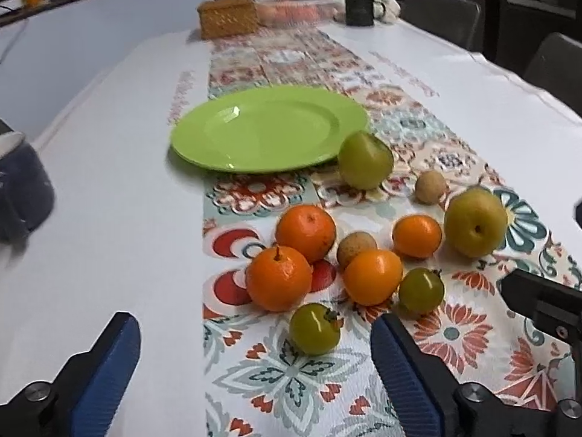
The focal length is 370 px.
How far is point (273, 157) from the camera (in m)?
0.362
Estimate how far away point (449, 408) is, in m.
0.068
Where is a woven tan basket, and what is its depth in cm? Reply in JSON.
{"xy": [230, 15], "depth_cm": 88.7}
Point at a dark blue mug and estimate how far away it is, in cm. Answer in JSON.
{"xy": [9, 184], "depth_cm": 28.8}
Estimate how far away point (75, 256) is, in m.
0.290
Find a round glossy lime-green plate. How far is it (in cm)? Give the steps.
Position in the image: (281, 127)
Edges: (171, 139), (367, 119)
Size in the image = √((367 - 171)² + (139 - 119)²) = 197 px
Real size ≈ 21.3 cm
Depth = focal length × real size / size in the image = 370 × 21.3 / 197 = 40.0 cm
